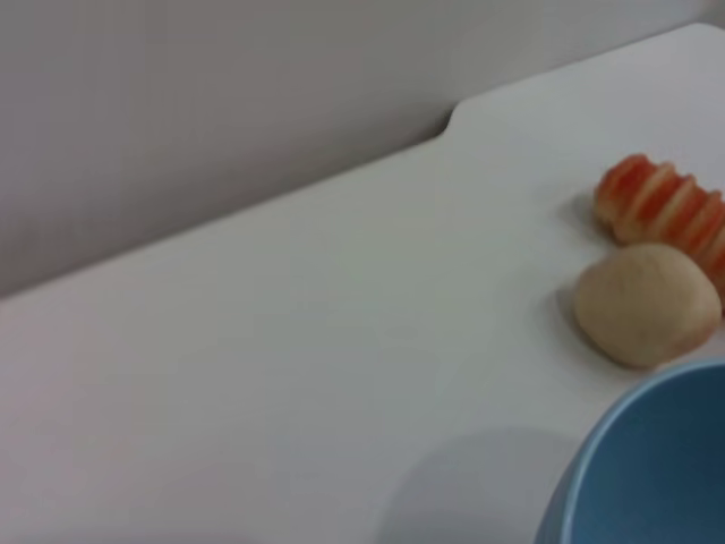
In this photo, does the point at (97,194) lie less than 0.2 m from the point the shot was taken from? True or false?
False
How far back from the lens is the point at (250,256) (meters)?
0.339 m, roughly.
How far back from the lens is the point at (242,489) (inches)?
Approximately 10.0 in.
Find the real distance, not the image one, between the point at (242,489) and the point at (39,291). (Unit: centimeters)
About 12.7 cm, straight-line.
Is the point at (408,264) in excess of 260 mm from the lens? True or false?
True
